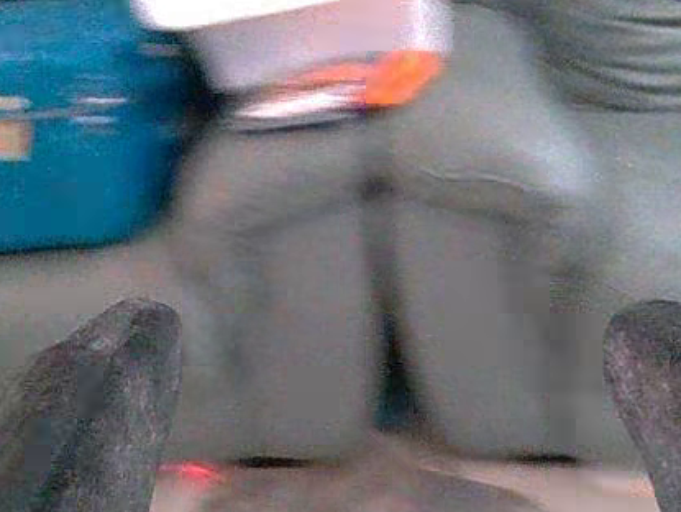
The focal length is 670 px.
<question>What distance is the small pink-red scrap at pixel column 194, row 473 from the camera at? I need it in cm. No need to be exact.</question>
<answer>104 cm</answer>
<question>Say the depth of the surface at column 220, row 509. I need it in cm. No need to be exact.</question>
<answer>98 cm</answer>
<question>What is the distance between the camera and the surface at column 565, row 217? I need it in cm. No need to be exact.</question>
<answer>67 cm</answer>
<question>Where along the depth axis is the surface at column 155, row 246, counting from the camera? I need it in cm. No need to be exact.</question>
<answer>80 cm</answer>
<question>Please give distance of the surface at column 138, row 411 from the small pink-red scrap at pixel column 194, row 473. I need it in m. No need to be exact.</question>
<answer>1.04 m</answer>
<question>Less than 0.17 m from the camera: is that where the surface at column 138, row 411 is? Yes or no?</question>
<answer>yes</answer>
